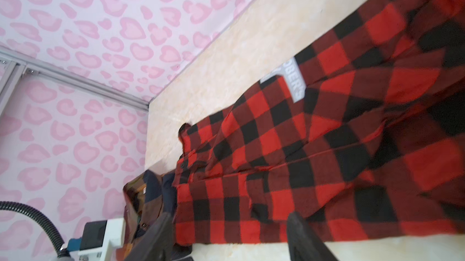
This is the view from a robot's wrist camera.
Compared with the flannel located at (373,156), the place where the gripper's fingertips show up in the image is lower.
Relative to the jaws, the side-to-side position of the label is 11.4 cm to the right.
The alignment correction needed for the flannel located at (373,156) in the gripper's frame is 17.0 cm to the right and 4.6 cm down.
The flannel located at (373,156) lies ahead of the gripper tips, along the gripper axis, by 10.9 cm.
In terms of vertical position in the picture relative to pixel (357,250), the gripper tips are further up.
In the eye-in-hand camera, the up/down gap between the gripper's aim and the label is 0.8 cm up.
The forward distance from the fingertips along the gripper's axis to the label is 27.2 cm.
